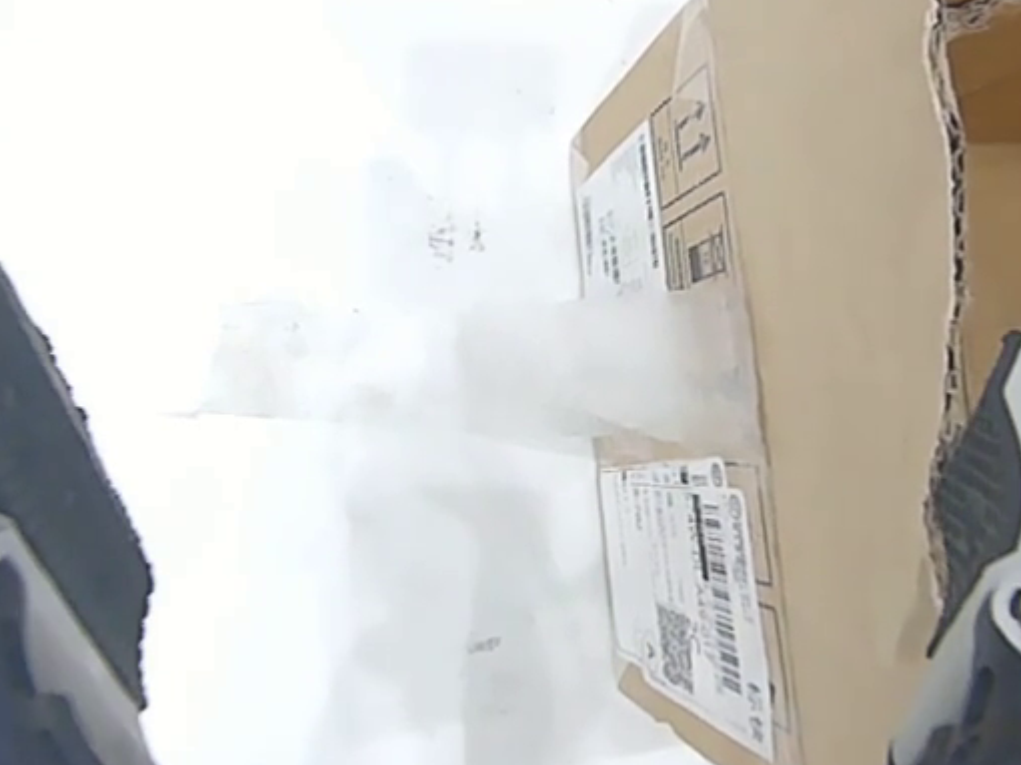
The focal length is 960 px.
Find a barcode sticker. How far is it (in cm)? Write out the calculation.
Position in the image: (683, 583)
Edge pixels: (669, 464), (698, 715)
Size in the image = √((698 − 669)² + (715 − 464)²) = 253 px
Real size ≈ 7.6 cm
Distance from the camera = focal length × real size / size in the image = 960 × 7.6 / 253 = 28.8 cm
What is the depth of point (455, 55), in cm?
41.6
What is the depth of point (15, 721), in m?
0.073
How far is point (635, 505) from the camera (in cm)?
34.4
